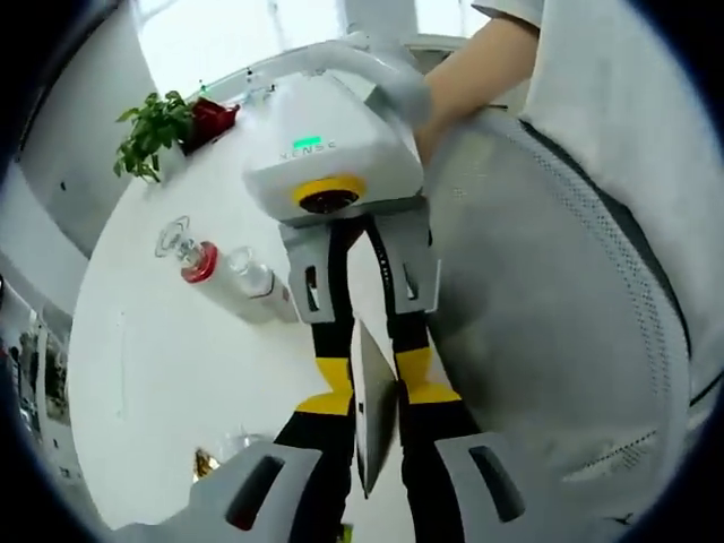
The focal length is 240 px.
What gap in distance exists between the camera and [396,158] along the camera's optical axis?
77mm

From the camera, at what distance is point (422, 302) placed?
0.131 m

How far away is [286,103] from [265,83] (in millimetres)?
1402

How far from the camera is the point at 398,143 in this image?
73mm

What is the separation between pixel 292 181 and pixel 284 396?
0.804ft

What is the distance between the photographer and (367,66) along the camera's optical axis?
63 mm

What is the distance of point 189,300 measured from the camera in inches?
12.48

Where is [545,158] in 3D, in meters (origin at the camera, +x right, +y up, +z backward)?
(0.148, 0.094, -0.142)

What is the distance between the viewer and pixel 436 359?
9.52 inches

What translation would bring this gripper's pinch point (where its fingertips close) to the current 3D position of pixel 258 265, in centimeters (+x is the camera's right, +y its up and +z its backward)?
(-9.4, 5.6, -7.4)

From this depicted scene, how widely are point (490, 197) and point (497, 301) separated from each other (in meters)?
0.108

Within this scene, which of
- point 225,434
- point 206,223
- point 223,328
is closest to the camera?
point 225,434

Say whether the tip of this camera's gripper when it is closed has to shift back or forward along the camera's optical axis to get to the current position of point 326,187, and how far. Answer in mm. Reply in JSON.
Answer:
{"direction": "back", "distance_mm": 47}

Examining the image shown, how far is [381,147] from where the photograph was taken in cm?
6.9

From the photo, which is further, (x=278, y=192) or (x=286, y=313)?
(x=286, y=313)

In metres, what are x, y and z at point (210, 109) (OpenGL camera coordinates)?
(-0.614, 0.638, -0.629)

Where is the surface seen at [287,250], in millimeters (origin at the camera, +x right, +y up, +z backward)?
(-48, 13, -139)

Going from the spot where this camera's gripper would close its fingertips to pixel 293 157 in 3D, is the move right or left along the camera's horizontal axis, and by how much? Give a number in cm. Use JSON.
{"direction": "left", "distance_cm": 2.1}

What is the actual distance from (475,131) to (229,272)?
0.276 m

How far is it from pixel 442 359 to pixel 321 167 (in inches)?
9.72

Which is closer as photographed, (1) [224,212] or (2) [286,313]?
(2) [286,313]

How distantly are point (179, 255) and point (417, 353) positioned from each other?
0.651 ft

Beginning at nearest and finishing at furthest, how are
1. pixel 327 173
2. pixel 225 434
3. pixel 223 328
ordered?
1. pixel 327 173
2. pixel 225 434
3. pixel 223 328

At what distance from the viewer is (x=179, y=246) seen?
0.498 ft

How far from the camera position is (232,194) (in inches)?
17.63

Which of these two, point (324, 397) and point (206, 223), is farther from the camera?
point (206, 223)

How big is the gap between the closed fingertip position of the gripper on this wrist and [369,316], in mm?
152
